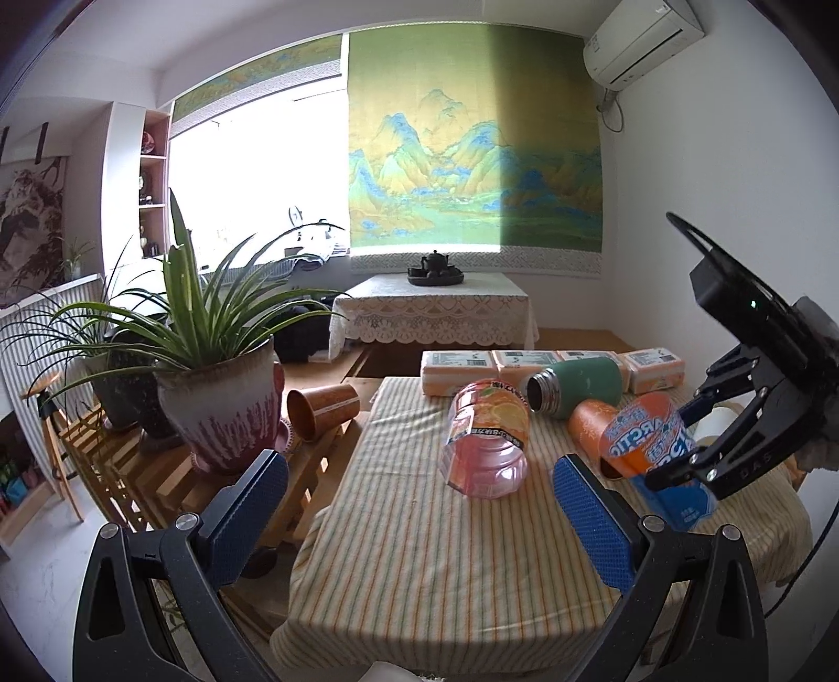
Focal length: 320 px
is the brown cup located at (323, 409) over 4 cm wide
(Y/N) Y.
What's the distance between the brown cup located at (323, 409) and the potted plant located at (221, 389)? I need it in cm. They're about 14.8 cm apart.
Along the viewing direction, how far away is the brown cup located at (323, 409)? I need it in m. Roughly 0.393 m from the viewpoint.
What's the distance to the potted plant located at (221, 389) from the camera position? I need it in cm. It's roughly 26.7 cm from the lens.
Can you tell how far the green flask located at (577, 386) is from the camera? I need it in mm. Around 362 mm.
